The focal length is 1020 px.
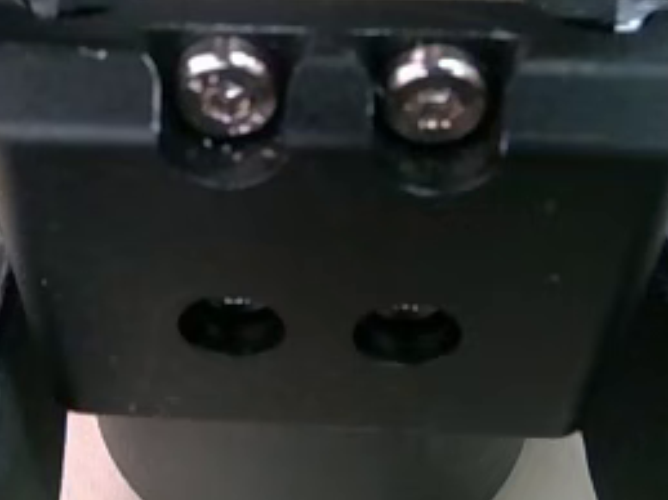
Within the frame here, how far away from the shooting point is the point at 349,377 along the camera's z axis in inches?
2.67

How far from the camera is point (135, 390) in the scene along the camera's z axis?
0.227 ft

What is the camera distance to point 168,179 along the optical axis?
5.7 centimetres

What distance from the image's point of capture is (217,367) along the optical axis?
0.221 ft

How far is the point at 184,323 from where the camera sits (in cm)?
6.5

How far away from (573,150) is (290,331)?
0.069ft

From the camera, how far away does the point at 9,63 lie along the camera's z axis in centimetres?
5.4

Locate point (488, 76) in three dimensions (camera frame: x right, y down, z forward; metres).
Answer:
(0.008, -0.010, 0.056)

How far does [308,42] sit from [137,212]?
14mm

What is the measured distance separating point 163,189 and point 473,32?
0.063 ft

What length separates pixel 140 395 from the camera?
70mm

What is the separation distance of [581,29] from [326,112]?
15mm

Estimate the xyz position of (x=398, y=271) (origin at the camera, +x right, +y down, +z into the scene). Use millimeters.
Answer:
(4, 1, 62)

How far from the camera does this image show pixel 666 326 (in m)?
0.073

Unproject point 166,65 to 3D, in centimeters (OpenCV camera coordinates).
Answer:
(-0.9, -1.0, 5.5)

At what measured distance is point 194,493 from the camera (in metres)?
0.095
